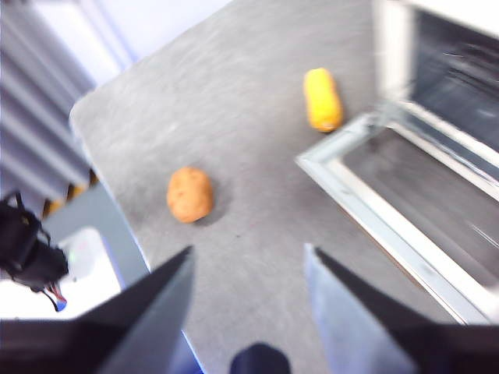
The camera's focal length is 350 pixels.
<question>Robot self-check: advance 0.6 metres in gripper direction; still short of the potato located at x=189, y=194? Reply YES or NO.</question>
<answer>NO</answer>
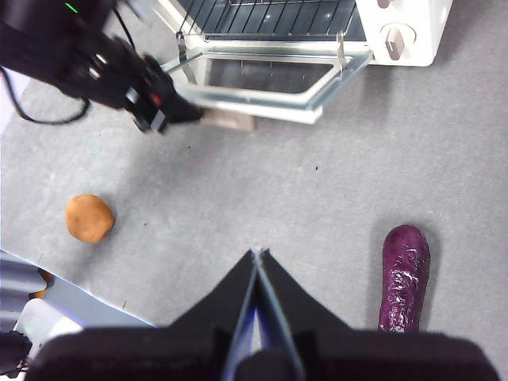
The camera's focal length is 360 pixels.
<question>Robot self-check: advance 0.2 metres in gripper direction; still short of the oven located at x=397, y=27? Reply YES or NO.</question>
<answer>YES</answer>
